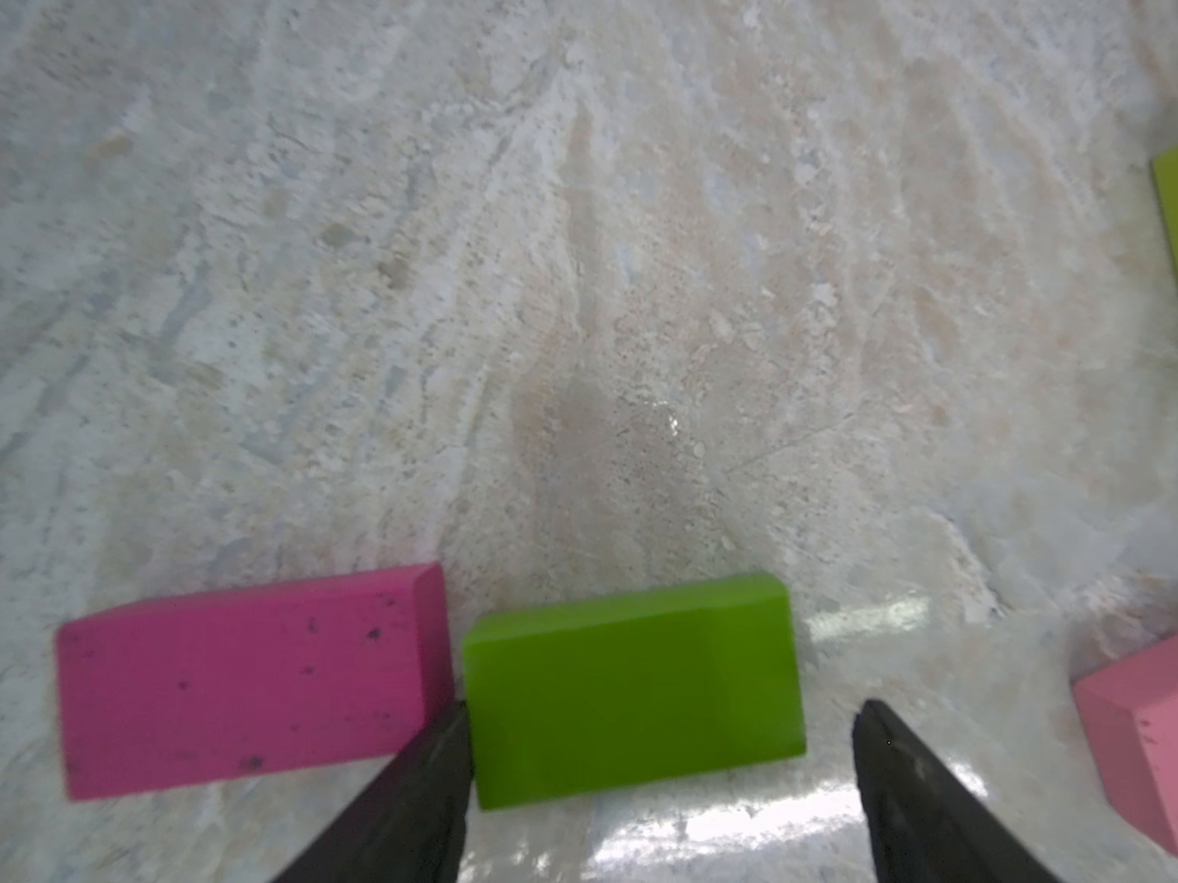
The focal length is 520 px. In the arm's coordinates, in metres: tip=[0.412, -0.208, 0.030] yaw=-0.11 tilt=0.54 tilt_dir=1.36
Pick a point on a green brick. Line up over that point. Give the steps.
Green brick: at (624, 690)
Going straight down, the gripper lands at: (668, 720)
Offset right in the image ~ -0.008 m
Offset up in the image ~ 0.006 m
Image right, in the arm's axes = (cos(yaw), sin(yaw)) = (cos(-0.11), sin(-0.11)) = (0.994, -0.110)
Image up, in the arm's axes = (-sin(yaw), cos(yaw)) = (0.110, 0.994)
Move = offset right * image right + offset up * image up = -0.008 * (0.994, -0.110) + 0.006 * (0.110, 0.994) = (-0.007, 0.007) m
Goal = tip + move = (0.412, -0.208) + (-0.007, 0.007) = (0.405, -0.201) m
Distance to move = sqrt((-0.007)**2 + 0.007**2) = 0.010 m
Lined up before the move (within 0.02 m)? 0.010 < 0.02, so yes
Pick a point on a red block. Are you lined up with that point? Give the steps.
Red block: at (298, 674)
Going straight down, the gripper lands at: (668, 720)
Offset right in the image ~ -0.064 m
Offset up in the image ~ 0.010 m
Image right, in the arm's axes = (cos(yaw), sin(yaw)) = (cos(-0.11), sin(-0.11)) = (0.994, -0.110)
Image up, in the arm's axes = (-sin(yaw), cos(yaw)) = (0.110, 0.994)
Move = offset right * image right + offset up * image up = -0.064 * (0.994, -0.110) + 0.010 * (0.110, 0.994) = (-0.063, 0.017) m
Goal = tip + move = (0.412, -0.208) + (-0.063, 0.017) = (0.349, -0.191) m
Distance to move = sqrt((-0.063)**2 + 0.017**2) = 0.065 m
Lined up (within 0.02 m)? 0.065 >= 0.02, so no
